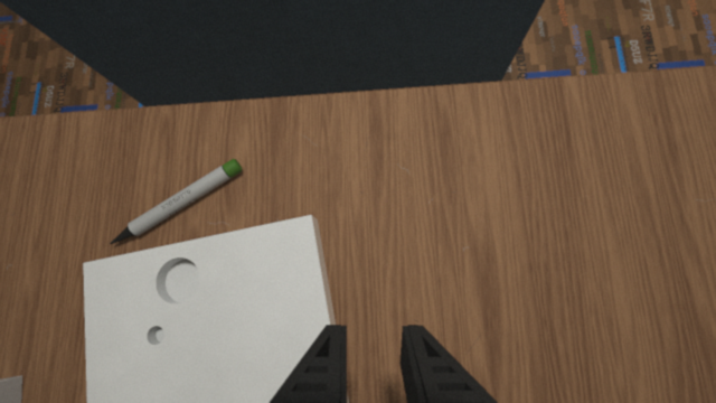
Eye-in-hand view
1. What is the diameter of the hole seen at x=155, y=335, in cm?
1.0 cm
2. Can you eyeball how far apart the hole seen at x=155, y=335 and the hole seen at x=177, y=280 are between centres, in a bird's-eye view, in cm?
3.2 cm
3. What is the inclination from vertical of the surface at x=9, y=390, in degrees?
0 deg
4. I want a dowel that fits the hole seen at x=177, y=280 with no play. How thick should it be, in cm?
2.7 cm
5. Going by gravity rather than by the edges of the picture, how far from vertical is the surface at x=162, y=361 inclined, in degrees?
90 deg
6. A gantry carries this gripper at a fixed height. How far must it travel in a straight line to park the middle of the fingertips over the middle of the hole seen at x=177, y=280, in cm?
12.1 cm
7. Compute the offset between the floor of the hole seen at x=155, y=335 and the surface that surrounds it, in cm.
0.9 cm
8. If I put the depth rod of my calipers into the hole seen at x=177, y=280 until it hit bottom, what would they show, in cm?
1.0 cm
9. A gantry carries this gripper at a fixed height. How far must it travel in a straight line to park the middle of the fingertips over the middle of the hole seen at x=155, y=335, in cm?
12.9 cm
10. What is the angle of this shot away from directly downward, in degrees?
13 deg
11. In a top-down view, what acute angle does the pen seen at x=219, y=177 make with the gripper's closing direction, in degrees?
33 deg
